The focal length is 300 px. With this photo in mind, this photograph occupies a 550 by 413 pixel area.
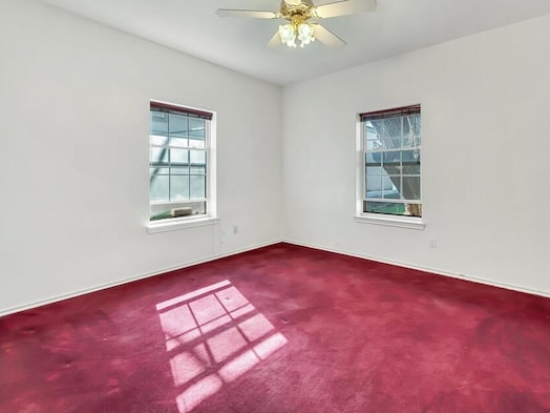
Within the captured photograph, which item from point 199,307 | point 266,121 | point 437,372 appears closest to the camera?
point 437,372

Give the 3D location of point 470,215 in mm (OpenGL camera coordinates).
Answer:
(2237, -108, -3346)

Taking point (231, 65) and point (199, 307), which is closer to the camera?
point (199, 307)

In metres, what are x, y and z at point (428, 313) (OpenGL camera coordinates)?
(1.36, -0.94, -2.59)

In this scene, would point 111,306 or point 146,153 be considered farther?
point 146,153

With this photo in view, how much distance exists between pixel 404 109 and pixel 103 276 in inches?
162

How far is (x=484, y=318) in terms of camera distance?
247 cm

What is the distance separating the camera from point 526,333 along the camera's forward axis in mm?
2226

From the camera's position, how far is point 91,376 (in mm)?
1859

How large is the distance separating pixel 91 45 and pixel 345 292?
361 centimetres

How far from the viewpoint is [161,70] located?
11.9 feet

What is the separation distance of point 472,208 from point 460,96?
1.29 meters

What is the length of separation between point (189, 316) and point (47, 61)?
2.67 metres

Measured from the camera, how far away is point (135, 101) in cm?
345

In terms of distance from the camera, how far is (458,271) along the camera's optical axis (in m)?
3.46

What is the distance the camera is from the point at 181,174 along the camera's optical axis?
13.3 ft

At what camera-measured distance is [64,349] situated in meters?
2.16

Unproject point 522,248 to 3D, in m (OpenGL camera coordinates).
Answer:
(2.57, -0.44, -3.02)

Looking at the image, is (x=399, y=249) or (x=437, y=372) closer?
(x=437, y=372)

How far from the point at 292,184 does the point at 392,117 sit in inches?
76.8

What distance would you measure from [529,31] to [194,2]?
324 cm

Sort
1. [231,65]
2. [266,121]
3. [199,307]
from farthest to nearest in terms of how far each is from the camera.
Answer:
[266,121] → [231,65] → [199,307]

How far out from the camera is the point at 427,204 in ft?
12.1
